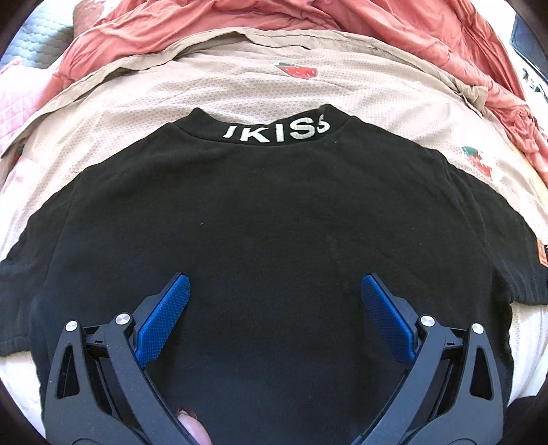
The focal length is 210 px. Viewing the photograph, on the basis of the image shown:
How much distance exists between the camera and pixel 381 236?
4.91 inches

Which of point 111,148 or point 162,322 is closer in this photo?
point 162,322

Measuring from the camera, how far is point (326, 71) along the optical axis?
0.233 m

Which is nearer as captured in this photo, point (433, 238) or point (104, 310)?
point (104, 310)

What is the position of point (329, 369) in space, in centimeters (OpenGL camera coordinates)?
(2.9, -7.9, -8.6)

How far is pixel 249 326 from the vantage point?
9.7cm

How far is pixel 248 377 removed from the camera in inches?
3.26

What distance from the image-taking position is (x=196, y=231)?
0.120m

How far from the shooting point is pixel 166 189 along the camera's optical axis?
0.436 feet

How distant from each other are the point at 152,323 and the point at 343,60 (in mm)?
398

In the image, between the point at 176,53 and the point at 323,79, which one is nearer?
the point at 323,79

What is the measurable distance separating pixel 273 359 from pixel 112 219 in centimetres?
13.9

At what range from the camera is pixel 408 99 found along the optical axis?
23.2 cm

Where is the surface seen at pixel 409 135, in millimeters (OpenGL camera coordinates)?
(153, 93, -188)

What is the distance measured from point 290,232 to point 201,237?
0.172ft

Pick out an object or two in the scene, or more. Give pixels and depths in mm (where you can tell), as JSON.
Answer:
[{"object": "beige waffle-weave blanket", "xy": [239, 89], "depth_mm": 204}, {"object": "rumpled salmon duvet", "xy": [376, 20]}, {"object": "black T-shirt", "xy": [274, 223], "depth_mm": 126}]

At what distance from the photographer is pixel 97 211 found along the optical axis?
0.121 metres

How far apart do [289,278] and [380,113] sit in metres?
0.214
